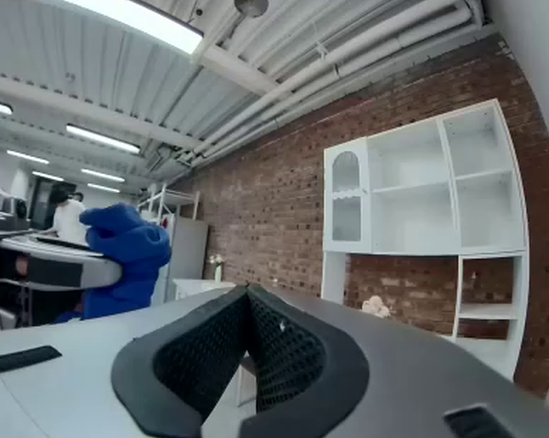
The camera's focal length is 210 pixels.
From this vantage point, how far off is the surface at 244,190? 2.472 m
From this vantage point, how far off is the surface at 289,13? 1.122 m
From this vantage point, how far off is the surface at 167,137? 2.857 m
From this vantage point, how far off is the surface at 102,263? 0.139 m
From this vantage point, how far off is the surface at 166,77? 1.751 m
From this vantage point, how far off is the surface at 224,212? 2.751 m
